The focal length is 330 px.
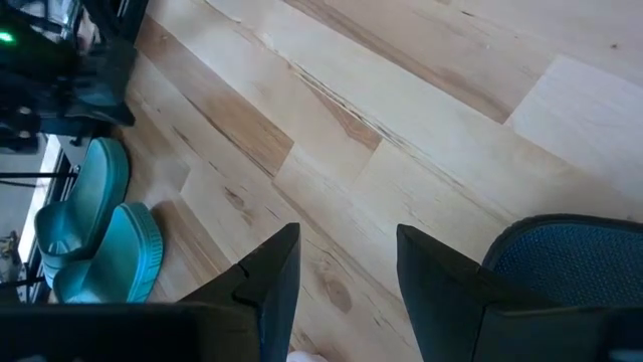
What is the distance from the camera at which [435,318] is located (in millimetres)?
77

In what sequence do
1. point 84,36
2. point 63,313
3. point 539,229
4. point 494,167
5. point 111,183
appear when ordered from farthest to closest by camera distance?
point 84,36
point 111,183
point 494,167
point 539,229
point 63,313

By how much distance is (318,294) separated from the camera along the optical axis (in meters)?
0.25

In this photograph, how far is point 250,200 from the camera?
295 mm

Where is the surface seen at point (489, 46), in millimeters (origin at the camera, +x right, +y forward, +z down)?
(96, 186, -79)

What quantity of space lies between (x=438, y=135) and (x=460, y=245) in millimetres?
68

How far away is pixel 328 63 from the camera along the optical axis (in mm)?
250

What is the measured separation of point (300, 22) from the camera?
26.7 cm

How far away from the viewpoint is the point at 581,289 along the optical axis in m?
0.14

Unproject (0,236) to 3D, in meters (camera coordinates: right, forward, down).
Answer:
(-1.837, 1.831, 0.300)

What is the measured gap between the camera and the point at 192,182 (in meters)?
0.35

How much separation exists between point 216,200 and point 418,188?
0.667ft

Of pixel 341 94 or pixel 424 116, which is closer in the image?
pixel 424 116

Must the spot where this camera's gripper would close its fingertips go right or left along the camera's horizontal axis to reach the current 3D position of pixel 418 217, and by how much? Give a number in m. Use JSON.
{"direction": "right", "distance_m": 0.050}

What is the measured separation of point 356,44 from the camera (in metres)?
0.24

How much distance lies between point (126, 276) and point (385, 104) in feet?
1.13

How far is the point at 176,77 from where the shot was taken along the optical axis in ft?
1.21

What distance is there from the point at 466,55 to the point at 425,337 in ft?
0.56

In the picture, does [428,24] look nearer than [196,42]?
Yes

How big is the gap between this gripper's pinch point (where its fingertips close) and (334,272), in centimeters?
14.2

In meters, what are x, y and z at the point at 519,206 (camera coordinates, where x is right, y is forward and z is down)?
(0.107, 0.176, 0.012)

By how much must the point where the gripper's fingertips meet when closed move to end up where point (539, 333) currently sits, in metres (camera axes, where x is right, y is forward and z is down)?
(0.021, -0.063, 0.003)

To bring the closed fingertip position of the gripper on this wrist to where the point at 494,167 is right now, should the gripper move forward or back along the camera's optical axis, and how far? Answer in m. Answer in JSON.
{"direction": "forward", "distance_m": 0.074}

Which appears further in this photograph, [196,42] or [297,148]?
[196,42]

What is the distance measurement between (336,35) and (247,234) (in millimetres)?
184

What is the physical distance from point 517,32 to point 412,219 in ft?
0.40

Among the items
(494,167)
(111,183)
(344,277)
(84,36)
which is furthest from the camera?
(84,36)
